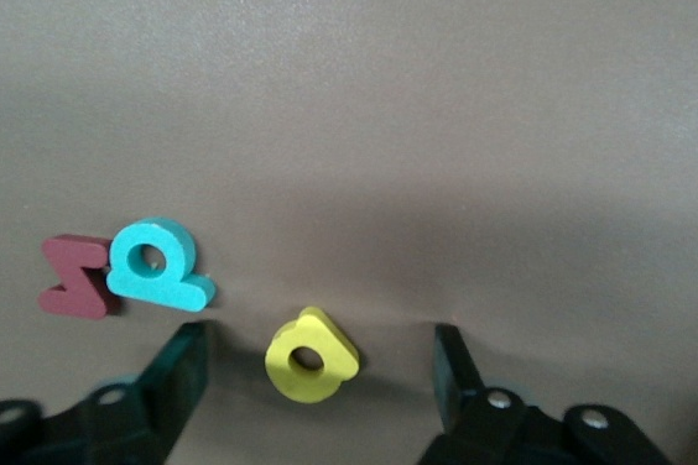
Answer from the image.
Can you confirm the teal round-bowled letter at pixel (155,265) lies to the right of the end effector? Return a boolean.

False

